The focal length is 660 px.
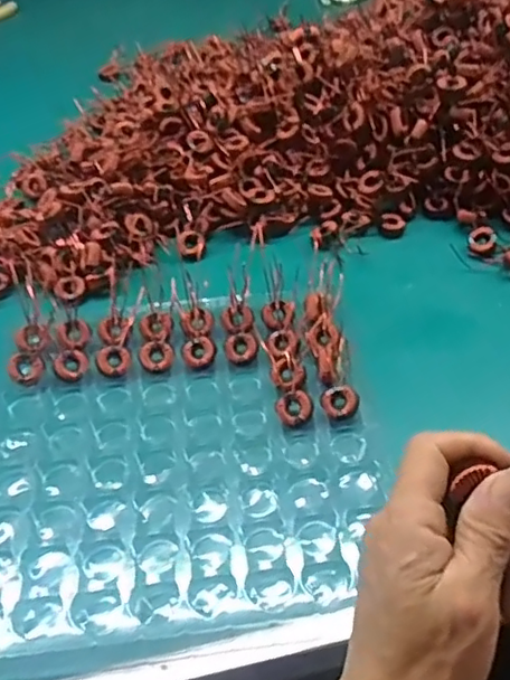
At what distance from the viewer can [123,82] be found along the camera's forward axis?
862mm

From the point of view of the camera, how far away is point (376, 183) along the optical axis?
2.109 ft

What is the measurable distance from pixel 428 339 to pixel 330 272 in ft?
0.345

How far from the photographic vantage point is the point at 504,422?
537 millimetres

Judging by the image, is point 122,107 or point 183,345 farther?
point 122,107

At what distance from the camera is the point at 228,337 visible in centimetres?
53.4

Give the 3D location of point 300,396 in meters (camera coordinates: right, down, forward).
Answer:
(0.034, 0.042, 0.485)

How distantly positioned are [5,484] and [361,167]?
445 millimetres

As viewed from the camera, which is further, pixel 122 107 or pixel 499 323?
pixel 122 107

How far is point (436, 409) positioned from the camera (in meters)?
0.550

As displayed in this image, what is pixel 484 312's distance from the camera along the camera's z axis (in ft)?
1.877

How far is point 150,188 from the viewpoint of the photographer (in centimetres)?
64.2

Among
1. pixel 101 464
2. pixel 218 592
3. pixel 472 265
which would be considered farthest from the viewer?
pixel 472 265

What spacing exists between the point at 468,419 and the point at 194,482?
24.1 cm

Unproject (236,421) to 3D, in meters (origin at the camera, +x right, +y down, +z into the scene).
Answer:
(-0.014, 0.061, 0.488)

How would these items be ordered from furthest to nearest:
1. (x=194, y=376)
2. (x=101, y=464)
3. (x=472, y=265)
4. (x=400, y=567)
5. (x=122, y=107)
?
(x=122, y=107) > (x=472, y=265) > (x=194, y=376) > (x=101, y=464) > (x=400, y=567)

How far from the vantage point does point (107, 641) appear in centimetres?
36.3

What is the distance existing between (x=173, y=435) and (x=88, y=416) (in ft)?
0.223

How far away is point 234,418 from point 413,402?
0.163 meters

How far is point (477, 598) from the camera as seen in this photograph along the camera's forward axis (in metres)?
0.244

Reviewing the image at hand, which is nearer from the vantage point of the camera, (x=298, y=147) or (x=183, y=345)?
(x=183, y=345)

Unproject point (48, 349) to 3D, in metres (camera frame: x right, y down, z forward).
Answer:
(-0.164, 0.008, 0.529)

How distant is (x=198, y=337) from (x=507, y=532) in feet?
1.069
